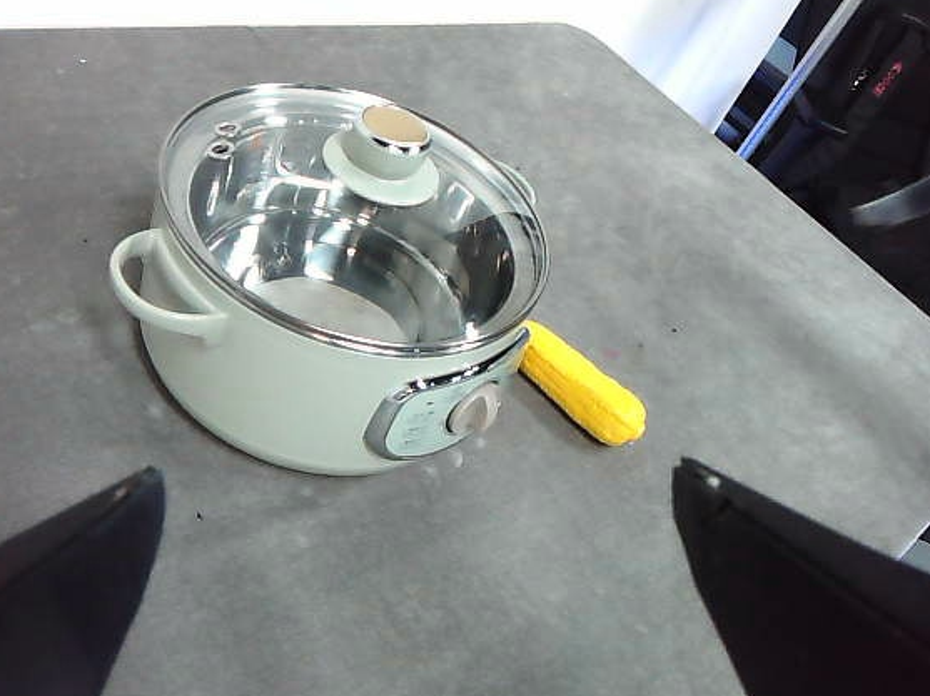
Prompt: The lid sits on which side of the fingers, left or right?
Response: left

Prompt: The yellow ridged corn cob sits on which side of the fingers, left or right?
Response: right

Prompt: The knob near (471, 416) sits on which side of the fingers, left or right?
Response: right

Prompt: how far is the yellow ridged corn cob in front of gripper along the direction its pointing
Spell it out.
Response: three hundred ninety-two millimetres

Prompt: From the fingertips, how far forward (along the gripper axis) is the lid? Spell it out.
Response: four hundred twenty millimetres

